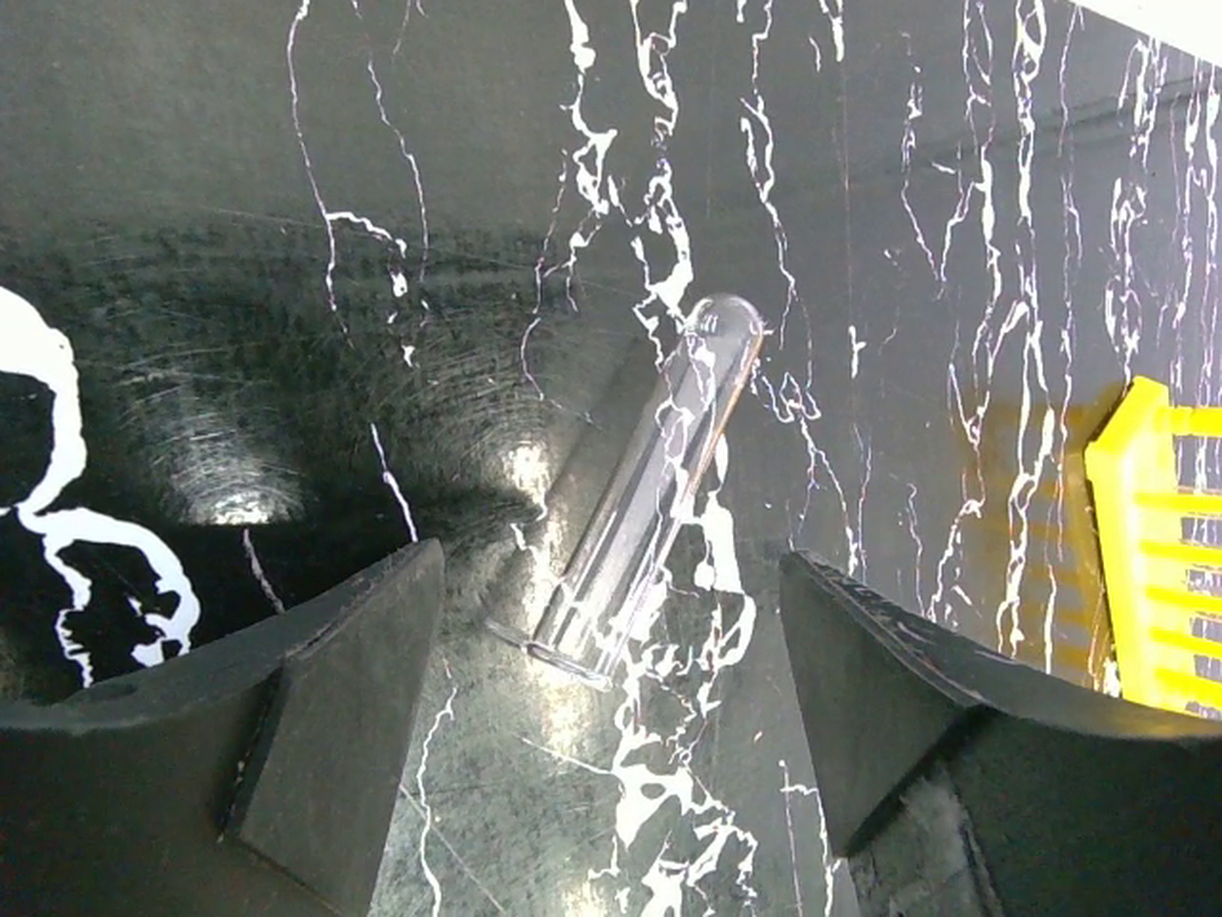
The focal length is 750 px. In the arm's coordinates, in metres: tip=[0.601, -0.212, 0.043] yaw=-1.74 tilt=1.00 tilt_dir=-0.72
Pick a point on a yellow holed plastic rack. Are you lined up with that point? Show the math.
Yellow holed plastic rack: pixel (1165, 621)
Going straight down, the gripper lands at: (532, 543)
Offset right in the image: about 0.409 m
Offset up in the image: about -0.081 m
Image right, in the arm's axes = (cos(yaw), sin(yaw)) = (cos(-1.74), sin(-1.74)) = (-0.168, -0.986)
Image up, in the arm's axes = (-sin(yaw), cos(yaw)) = (0.986, -0.168)
Move = offset right * image right + offset up * image up = 0.409 * (-0.168, -0.986) + (-0.081) * (0.986, -0.168) = (-0.149, -0.390) m
Goal = tip + move = (0.601, -0.212) + (-0.149, -0.390) = (0.452, -0.602) m
Distance to move = sqrt((-0.149)^2 + (-0.390)^2) = 0.417 m
Lined up (within 0.02 m)? 0.417 >= 0.02, so no
